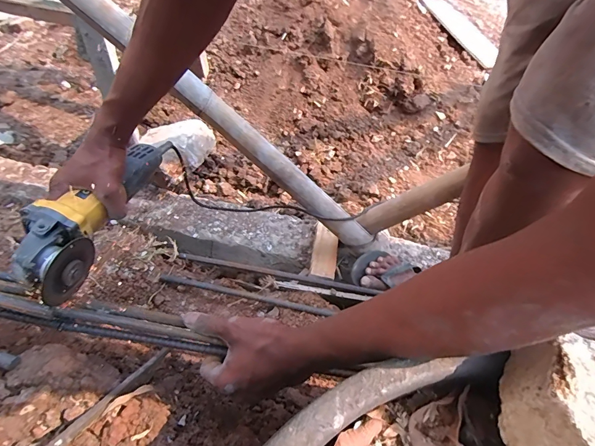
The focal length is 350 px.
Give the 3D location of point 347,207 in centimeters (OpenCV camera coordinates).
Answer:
(14.8, -4.5, 107.5)

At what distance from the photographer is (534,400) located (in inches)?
9.04

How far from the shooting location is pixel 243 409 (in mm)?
471

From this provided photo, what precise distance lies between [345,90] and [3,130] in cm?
116.3

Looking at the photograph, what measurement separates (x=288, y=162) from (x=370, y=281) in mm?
321

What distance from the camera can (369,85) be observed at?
49.83 inches

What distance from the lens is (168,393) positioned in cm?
42.1

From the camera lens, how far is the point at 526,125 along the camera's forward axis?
275 millimetres

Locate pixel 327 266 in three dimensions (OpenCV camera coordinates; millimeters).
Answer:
(69, 102, 836)

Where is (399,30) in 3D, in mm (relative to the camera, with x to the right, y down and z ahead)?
(361, -690, 1290)

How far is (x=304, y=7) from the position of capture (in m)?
1.22

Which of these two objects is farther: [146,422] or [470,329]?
[146,422]

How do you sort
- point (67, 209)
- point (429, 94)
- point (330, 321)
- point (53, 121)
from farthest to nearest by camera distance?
point (429, 94) > point (53, 121) > point (67, 209) > point (330, 321)

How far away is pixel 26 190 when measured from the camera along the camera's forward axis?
3.071 ft

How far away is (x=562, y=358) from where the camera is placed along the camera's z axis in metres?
0.24

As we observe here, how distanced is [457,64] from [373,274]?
1.00m

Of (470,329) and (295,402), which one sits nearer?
(470,329)

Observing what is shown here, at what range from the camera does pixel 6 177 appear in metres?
0.95

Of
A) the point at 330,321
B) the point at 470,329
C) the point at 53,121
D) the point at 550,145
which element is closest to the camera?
the point at 470,329

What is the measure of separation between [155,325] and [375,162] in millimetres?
967

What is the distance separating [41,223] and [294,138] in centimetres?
91.3

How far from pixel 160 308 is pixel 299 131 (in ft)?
2.58
